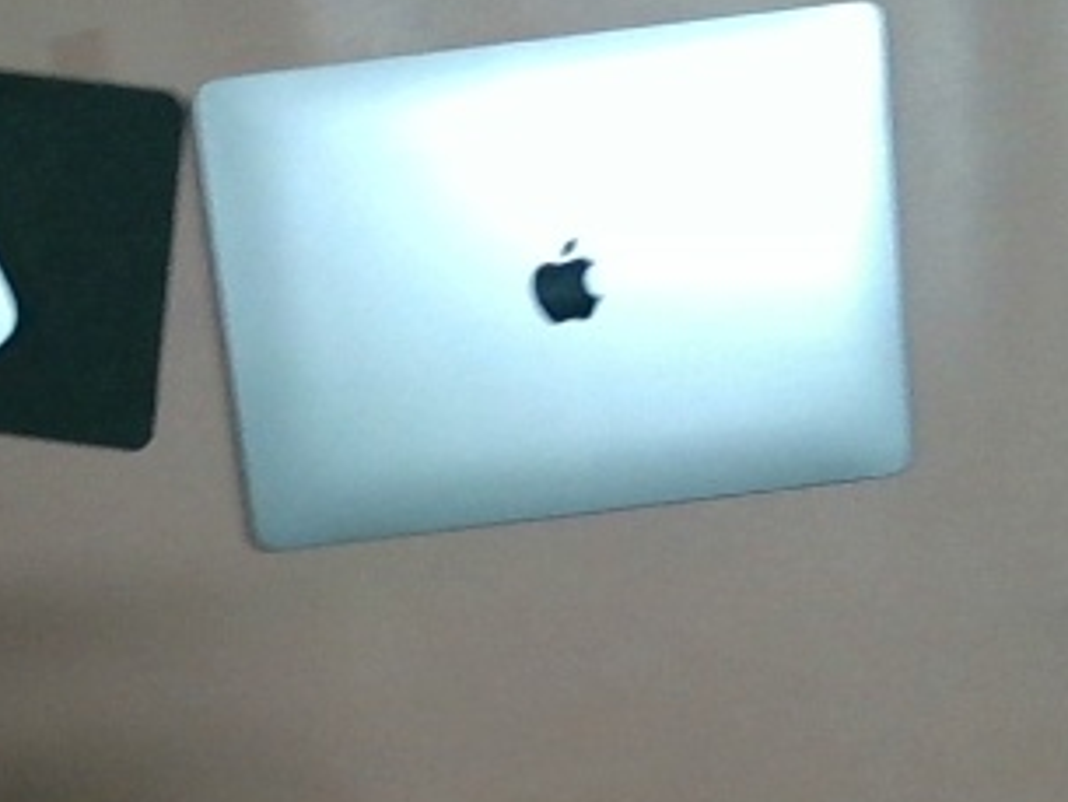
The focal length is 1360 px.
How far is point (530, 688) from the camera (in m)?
0.64
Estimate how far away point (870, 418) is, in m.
0.62
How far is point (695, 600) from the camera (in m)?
0.63
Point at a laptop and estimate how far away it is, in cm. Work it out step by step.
Position in the image: (551, 274)
Edge pixels: (221, 318), (895, 236)
Span in pixels = sqrt((895 - 221)^2 + (318 - 236)^2) = 679 px
Actual span: about 30.4 cm
Depth = focal length * actual span / span in pixels = 1360 * 30.4 / 679 = 60.9 cm
